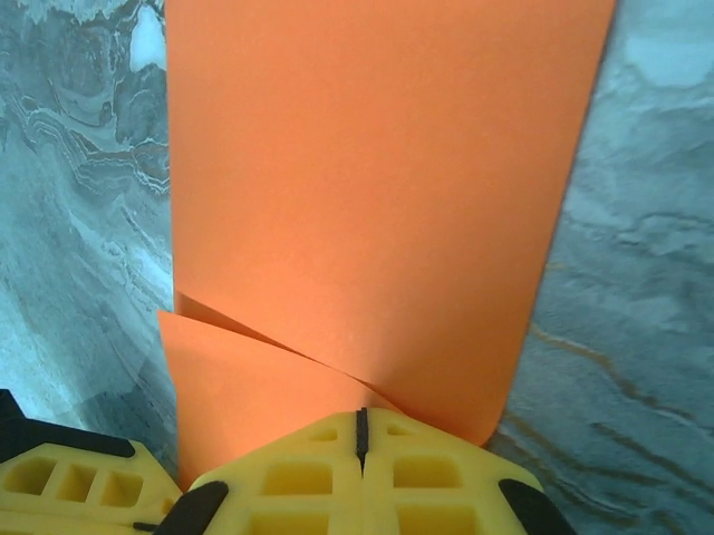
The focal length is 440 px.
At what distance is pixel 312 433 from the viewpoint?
7.9 cm

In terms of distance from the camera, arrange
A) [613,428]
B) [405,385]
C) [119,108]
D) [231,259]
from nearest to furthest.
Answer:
1. [613,428]
2. [405,385]
3. [231,259]
4. [119,108]

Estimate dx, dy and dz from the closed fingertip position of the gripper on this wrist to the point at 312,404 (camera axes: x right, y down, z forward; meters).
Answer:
(-0.012, -0.003, 0.011)

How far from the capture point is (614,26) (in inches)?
2.35

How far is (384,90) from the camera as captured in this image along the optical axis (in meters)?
0.08

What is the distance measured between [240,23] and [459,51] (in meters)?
0.06

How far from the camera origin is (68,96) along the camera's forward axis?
15.8 centimetres

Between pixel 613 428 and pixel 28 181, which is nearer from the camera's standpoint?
pixel 613 428

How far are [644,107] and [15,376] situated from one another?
316 mm

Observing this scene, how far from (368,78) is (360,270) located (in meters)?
0.04

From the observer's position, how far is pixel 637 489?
6.7cm

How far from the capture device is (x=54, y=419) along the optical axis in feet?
0.73

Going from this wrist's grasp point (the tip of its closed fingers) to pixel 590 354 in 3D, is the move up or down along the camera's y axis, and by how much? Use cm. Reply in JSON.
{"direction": "up", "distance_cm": 2.2}

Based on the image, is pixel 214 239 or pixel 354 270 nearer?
pixel 354 270

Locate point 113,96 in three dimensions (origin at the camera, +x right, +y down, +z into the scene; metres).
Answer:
(-0.080, -0.056, 0.140)

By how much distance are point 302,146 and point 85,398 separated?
0.556 ft

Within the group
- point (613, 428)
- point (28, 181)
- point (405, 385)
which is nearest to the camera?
point (613, 428)

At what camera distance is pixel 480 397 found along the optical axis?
7.9 cm

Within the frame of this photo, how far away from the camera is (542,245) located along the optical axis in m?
0.07

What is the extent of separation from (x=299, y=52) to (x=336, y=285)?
0.162 feet

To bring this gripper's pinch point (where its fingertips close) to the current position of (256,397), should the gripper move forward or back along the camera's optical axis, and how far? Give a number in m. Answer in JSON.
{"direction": "forward", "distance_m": 0.023}

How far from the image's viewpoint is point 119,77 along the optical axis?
136mm

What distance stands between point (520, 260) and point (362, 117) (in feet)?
0.13

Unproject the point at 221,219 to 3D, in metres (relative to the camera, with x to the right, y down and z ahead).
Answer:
(-0.036, -0.013, 0.115)

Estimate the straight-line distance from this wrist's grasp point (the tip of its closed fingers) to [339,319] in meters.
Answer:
0.03

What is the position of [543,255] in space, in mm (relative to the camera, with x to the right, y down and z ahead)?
(30, -2, 70)

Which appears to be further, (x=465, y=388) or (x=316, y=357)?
(x=316, y=357)
